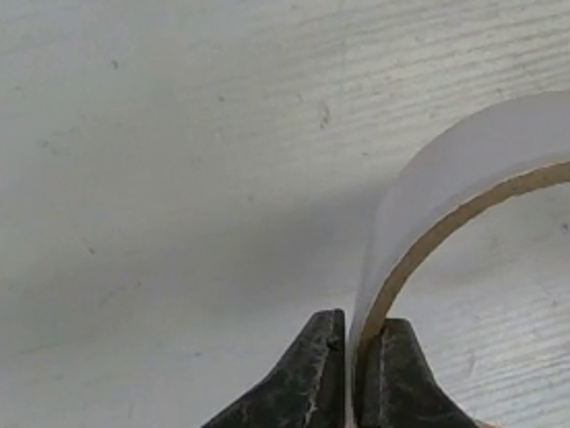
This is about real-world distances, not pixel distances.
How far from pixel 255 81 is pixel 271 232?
5.0cm

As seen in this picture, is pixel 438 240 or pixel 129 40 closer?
pixel 438 240

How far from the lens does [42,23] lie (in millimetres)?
275

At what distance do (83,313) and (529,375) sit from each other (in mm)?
152

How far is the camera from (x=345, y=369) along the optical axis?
0.425 ft

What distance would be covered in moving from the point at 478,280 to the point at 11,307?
15.6 cm

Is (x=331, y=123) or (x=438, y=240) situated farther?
(x=331, y=123)

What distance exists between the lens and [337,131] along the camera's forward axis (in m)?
0.270

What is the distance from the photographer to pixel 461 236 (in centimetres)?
26.9

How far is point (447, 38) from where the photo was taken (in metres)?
0.265

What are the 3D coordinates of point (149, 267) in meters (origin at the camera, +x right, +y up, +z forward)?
(-0.044, -0.018, 0.277)

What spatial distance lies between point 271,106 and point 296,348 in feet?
0.510

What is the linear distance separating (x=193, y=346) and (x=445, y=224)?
0.170 m

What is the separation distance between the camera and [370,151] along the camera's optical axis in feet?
0.884

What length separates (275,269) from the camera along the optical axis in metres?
0.274

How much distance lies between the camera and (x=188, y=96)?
0.895ft

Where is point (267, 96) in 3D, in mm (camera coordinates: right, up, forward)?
(-5, 38, 271)

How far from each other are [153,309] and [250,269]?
0.115 feet

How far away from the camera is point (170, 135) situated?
0.899 feet

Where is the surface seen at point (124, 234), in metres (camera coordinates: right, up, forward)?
(-0.052, -0.007, 0.277)
